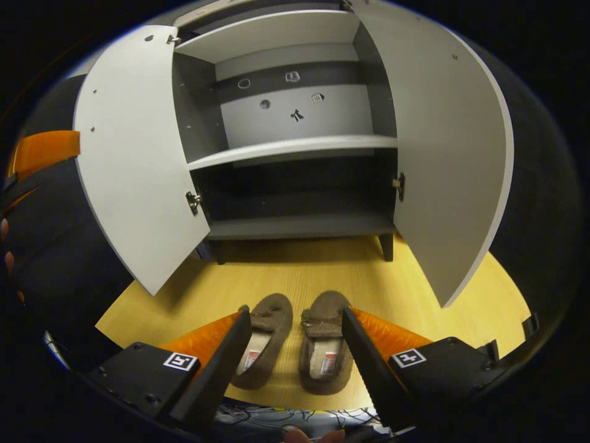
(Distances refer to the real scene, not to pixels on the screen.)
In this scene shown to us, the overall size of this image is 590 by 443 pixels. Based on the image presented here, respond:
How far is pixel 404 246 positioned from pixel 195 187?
0.584 meters

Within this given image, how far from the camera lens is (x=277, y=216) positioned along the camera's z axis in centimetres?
50.9

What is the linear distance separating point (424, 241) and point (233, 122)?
2.217 ft

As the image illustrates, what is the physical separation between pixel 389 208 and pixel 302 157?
355 millimetres

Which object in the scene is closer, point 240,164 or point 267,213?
point 267,213

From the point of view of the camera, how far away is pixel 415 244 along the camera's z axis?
29.4 cm

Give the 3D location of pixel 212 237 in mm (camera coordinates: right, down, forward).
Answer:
(-206, 45, 457)

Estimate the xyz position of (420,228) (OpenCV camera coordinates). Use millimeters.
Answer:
(206, 12, 275)

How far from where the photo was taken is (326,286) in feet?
1.358

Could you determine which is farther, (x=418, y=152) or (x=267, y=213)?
(x=267, y=213)

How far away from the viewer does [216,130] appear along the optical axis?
537 mm

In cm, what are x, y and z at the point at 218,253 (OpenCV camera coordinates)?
(-22.1, 10.5, 52.9)

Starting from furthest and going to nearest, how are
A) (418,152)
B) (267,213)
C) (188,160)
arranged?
(267,213) → (188,160) → (418,152)

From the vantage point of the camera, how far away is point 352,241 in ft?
1.824

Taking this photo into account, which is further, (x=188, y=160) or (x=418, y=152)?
(x=188, y=160)

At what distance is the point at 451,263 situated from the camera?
18.5cm

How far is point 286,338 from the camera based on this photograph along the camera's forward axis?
30.1 centimetres

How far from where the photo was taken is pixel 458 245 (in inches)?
6.79

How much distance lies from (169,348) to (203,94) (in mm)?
669

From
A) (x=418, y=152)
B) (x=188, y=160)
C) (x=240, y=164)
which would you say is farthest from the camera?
(x=240, y=164)

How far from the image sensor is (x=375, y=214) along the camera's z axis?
0.455 m

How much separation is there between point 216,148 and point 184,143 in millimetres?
167

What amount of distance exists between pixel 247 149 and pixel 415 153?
1.196 ft
